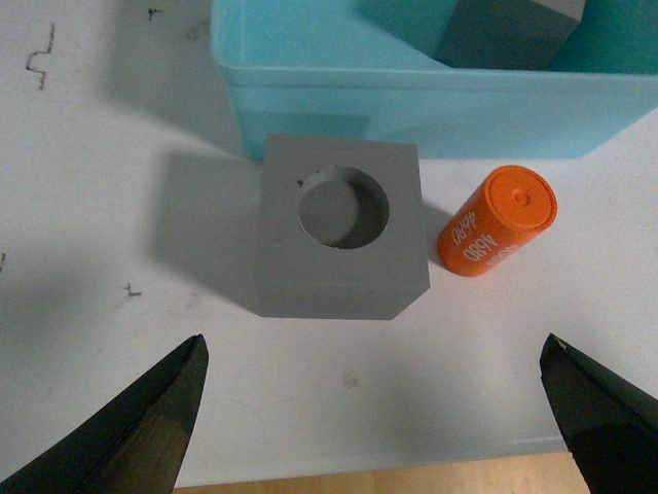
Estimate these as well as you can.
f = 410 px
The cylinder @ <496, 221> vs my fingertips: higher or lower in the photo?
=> In the photo, the cylinder @ <496, 221> appears higher than the fingertips.
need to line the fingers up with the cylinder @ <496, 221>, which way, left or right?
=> The answer is right.
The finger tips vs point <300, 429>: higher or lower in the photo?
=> In the photo, the finger tips appear higher than point <300, 429>.
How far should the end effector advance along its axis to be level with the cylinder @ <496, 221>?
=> About 5 inches.
